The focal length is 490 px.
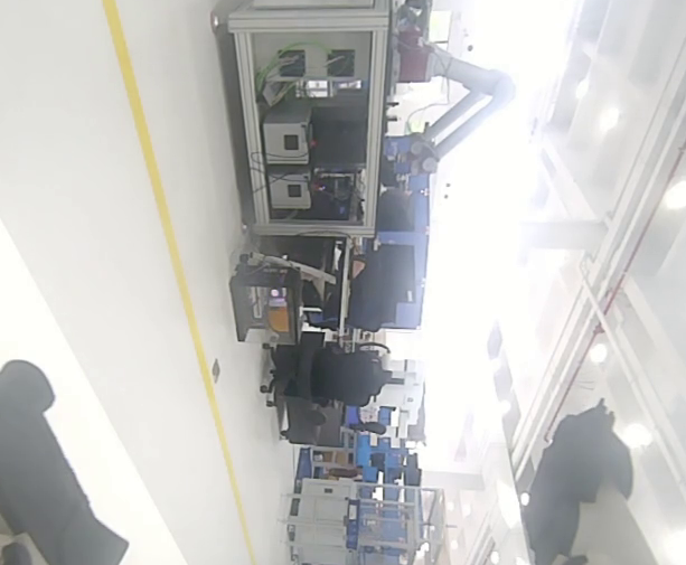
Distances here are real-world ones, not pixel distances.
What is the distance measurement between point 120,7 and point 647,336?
574.5 cm

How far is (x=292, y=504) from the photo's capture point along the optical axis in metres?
5.095

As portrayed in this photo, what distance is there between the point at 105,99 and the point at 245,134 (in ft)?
5.083

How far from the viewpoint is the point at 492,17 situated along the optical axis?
262.33 inches

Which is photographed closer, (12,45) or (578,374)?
(12,45)

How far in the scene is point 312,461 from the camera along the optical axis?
5.759 meters

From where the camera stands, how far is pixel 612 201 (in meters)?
6.487

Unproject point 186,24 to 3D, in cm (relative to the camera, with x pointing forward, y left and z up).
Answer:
(250.6, 70.9, 107.8)

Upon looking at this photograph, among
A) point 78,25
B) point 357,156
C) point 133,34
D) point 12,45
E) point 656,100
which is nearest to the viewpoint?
point 12,45

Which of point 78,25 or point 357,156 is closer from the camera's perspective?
point 78,25

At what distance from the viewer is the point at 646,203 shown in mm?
5992

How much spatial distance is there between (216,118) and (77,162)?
4.669 ft

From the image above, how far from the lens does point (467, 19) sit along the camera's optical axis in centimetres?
662.4

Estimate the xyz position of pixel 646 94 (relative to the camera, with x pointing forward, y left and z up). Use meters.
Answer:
(6.309, -3.262, 1.878)

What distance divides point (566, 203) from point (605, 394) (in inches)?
96.50

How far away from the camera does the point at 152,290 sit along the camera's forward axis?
207.0 cm

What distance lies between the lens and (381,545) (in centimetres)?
501.5

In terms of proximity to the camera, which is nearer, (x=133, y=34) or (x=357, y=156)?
(x=133, y=34)

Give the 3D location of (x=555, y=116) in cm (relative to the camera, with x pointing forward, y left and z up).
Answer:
(734.2, -270.2, 195.7)

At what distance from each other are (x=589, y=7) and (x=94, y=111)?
22.363 feet

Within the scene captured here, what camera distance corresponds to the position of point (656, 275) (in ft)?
19.149

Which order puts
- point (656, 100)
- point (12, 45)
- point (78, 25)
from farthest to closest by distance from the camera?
point (656, 100)
point (78, 25)
point (12, 45)

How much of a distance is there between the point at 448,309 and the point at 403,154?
310.7cm
